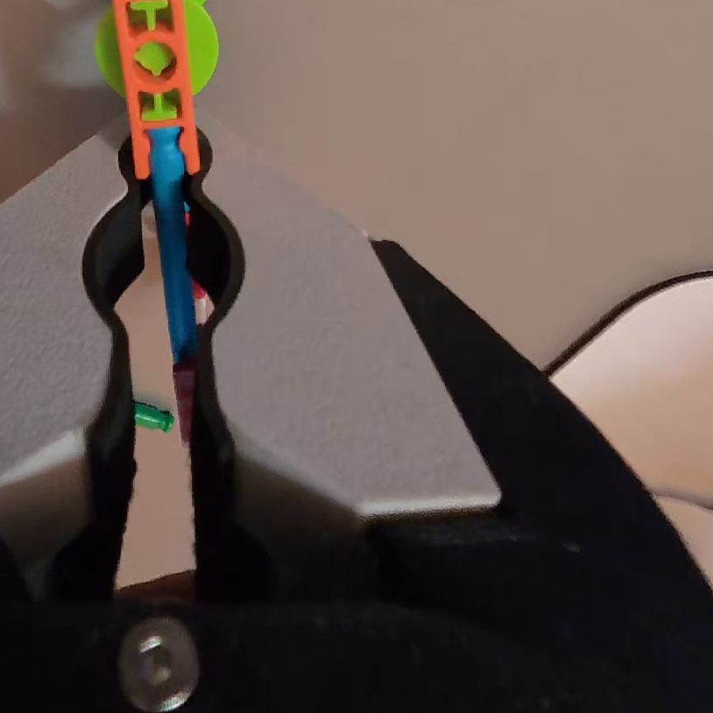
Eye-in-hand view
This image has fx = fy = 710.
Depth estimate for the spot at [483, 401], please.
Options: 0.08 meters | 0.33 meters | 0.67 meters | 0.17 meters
0.08 meters
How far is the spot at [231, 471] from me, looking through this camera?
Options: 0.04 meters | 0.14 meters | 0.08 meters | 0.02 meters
0.08 meters
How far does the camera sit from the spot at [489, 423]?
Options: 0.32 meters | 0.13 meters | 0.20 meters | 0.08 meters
0.08 meters
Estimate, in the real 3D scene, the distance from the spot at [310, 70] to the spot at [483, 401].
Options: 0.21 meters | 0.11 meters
0.11 meters
